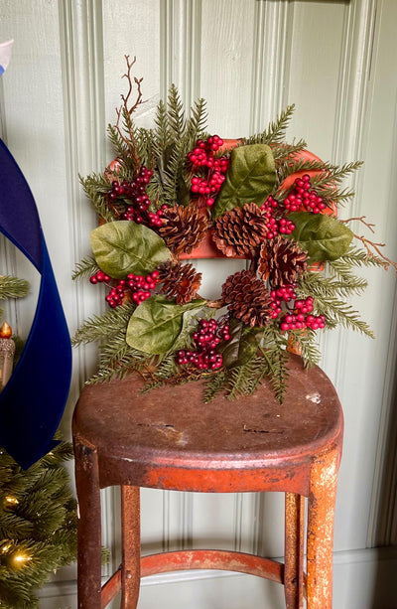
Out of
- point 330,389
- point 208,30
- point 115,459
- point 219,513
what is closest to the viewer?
point 115,459

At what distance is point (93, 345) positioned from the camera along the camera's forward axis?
3.33 ft

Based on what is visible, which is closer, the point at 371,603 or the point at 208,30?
the point at 208,30

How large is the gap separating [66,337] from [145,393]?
5.4 inches

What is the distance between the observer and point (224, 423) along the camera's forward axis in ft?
2.16

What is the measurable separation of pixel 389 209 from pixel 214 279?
36 centimetres

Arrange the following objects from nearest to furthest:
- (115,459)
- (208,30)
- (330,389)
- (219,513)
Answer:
(115,459)
(330,389)
(208,30)
(219,513)

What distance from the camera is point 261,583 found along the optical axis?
1188 mm

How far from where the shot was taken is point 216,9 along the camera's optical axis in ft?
2.90

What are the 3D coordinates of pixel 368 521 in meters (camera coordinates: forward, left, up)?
(1.20, -0.39, -0.49)

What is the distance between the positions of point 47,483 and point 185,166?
0.56 m

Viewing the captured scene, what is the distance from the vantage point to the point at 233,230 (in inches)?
30.4

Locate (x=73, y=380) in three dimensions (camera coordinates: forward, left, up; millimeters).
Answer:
(1024, 241, -148)

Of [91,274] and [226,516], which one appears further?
[226,516]

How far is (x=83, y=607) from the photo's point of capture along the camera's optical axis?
27.8 inches

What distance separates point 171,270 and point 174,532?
2.15 ft

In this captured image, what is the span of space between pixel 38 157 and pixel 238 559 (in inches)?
31.8

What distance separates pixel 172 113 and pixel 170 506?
2.57 feet

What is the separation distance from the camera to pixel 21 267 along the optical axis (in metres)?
0.97

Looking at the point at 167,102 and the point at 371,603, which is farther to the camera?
the point at 371,603

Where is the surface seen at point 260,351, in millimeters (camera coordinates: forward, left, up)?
(803, -94, -71)

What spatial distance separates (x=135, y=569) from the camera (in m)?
0.94

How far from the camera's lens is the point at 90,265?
2.68 ft
